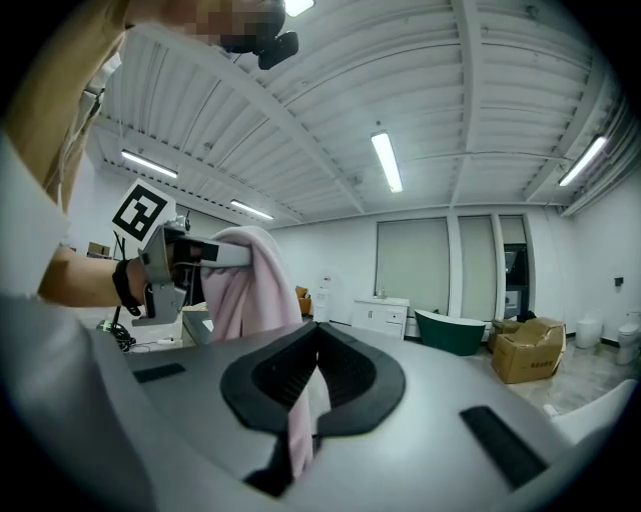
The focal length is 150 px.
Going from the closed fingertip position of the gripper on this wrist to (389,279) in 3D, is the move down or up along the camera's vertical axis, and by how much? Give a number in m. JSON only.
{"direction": "down", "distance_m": 0.604}

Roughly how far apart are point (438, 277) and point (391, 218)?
1.64m

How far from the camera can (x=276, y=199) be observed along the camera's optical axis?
11.658 feet

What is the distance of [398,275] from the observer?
3.01m

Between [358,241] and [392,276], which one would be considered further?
[358,241]

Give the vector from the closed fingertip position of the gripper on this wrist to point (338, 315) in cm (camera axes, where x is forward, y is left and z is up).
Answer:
(332.3, -44.8, -153.4)

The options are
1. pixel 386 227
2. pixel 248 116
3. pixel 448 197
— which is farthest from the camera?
pixel 386 227

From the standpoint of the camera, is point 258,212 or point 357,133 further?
point 258,212

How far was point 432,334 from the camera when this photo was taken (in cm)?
184.9

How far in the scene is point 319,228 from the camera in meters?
4.30

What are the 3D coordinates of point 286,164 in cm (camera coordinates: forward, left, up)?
(229.9, 54.5, 142.1)

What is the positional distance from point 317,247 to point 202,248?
4.04m

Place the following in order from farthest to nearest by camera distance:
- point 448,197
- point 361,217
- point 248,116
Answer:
1. point 361,217
2. point 448,197
3. point 248,116

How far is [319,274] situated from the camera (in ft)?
13.05

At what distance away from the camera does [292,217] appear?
13.560 ft

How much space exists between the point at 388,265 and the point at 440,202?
5.646ft

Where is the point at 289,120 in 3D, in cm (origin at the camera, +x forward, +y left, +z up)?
(139.7, 33.8, 147.5)

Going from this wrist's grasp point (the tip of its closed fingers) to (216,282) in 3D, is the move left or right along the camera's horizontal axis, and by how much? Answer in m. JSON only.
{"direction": "left", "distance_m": 0.126}

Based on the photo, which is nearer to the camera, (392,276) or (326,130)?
(326,130)

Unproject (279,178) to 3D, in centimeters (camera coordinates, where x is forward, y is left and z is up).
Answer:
(269.3, 76.0, 136.4)

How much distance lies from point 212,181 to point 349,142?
3.02 metres

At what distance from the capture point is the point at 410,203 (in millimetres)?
2841

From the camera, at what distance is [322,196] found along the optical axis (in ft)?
10.68

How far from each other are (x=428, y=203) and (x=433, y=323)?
89.08 inches

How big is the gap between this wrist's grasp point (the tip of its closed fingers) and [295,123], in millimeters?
2079

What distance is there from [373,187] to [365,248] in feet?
4.61

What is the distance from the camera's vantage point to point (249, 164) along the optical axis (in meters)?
2.31
